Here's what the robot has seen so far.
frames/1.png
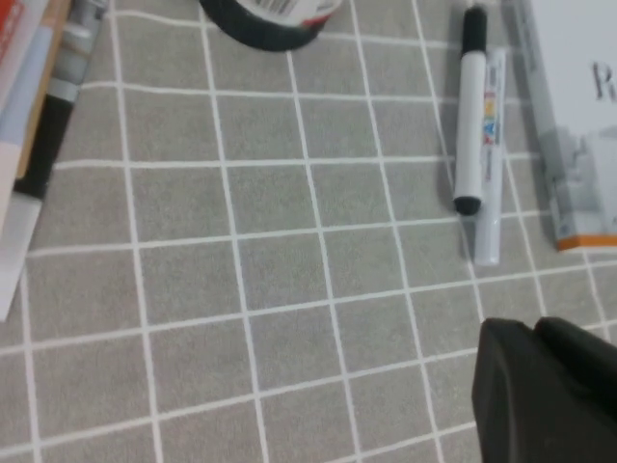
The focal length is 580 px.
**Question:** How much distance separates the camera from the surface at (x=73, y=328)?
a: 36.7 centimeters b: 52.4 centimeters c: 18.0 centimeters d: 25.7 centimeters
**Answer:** d

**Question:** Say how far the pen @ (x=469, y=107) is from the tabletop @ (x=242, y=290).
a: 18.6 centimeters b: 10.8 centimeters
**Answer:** a

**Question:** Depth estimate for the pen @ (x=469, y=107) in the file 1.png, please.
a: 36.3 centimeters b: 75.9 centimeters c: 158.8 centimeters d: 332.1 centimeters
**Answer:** a

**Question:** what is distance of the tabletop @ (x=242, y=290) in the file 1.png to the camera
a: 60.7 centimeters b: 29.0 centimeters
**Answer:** b

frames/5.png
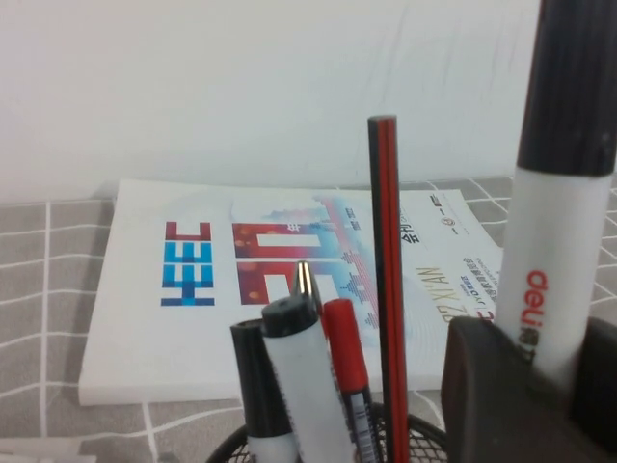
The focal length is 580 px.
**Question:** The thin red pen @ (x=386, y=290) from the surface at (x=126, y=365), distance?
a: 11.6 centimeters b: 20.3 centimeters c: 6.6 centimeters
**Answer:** b

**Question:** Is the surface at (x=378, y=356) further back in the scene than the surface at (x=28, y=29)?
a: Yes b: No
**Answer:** b

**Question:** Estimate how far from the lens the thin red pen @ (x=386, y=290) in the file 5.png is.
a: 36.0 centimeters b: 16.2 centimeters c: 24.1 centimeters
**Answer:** b

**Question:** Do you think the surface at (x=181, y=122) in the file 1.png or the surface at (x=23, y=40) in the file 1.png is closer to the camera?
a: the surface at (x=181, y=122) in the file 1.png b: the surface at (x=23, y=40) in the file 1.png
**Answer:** b

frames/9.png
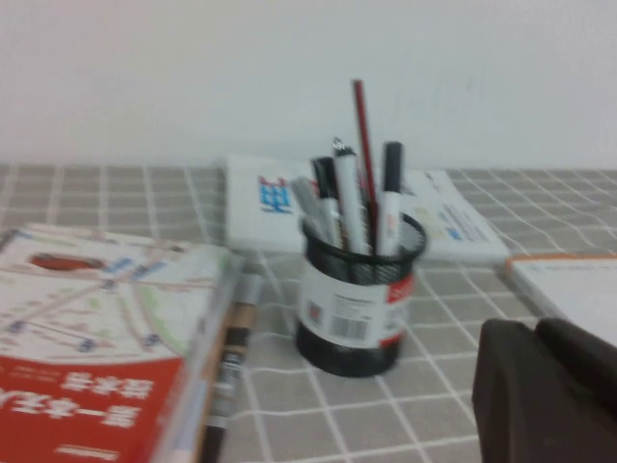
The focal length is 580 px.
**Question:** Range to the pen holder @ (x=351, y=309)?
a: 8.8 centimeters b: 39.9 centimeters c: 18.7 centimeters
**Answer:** b

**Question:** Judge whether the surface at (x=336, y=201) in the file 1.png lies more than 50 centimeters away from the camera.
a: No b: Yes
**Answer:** a

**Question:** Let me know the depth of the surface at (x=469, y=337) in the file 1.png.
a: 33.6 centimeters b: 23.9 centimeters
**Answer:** a

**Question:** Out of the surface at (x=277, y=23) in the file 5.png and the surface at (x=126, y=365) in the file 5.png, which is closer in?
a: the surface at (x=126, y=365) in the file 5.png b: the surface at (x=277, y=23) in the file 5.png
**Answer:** a

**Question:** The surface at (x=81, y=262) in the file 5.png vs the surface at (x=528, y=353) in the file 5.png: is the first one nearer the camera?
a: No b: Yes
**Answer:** a

